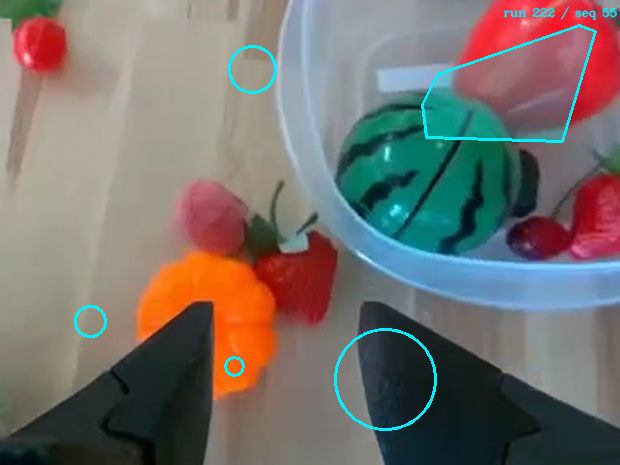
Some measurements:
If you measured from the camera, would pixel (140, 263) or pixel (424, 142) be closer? pixel (424, 142)
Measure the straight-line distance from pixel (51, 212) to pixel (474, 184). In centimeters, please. 17.1
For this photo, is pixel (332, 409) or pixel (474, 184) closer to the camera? pixel (474, 184)
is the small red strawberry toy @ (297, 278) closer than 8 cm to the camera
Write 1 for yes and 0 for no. 0
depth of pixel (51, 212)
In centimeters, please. 23.0
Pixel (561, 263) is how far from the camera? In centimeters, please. 22.1
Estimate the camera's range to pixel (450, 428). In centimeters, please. 7.2
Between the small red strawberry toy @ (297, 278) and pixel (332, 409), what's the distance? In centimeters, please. 5.3
